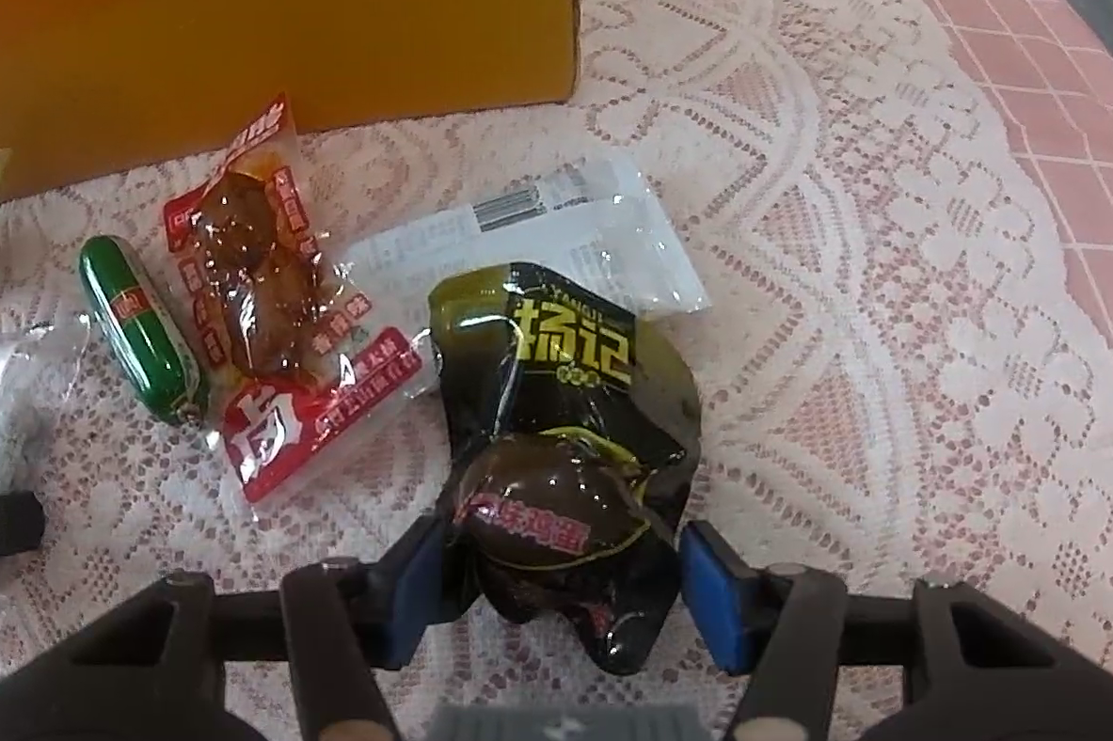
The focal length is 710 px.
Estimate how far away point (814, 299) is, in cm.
20.3
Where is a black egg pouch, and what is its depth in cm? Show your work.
Position in the image: (573, 411)
Endpoints: (560, 276), (582, 641)
Span in the image = √((582 − 560)² + (641 − 276)²) = 366 px
Real span ≈ 7.4 cm
Depth = focal length × real span / span in the image = 710 × 7.4 / 366 = 14.4 cm
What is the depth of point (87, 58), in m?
0.19
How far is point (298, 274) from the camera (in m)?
0.19
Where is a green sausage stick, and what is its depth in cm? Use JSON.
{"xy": [150, 348], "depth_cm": 17.7}
